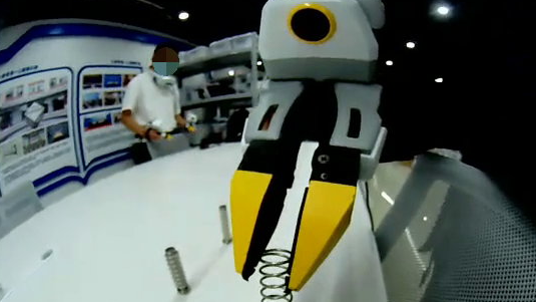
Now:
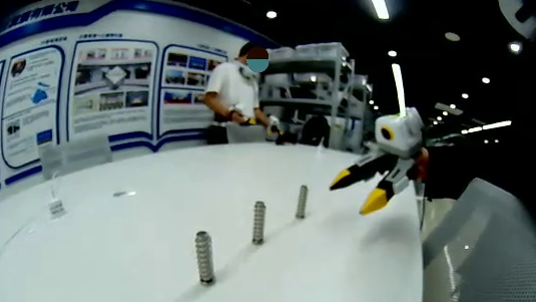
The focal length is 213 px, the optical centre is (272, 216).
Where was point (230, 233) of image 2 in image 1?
[154, 284]
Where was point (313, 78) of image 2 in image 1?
[230, 73]
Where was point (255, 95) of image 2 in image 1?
[176, 101]
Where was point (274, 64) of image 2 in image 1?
[189, 66]
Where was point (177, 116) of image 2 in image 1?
[100, 141]
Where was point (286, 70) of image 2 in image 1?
[202, 70]
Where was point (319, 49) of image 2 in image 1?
[234, 42]
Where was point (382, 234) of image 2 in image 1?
hidden
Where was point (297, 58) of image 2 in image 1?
[212, 56]
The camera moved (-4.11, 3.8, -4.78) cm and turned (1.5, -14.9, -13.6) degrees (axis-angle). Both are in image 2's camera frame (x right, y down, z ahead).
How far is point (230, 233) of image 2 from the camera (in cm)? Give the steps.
In image 1: (154, 284)
Lens distortion: too large to triangulate
Estimated depth ≈ 31.0 cm
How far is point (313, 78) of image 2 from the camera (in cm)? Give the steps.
In image 1: (230, 73)
Lens distortion: too large to triangulate
Estimated depth ≈ 321.4 cm
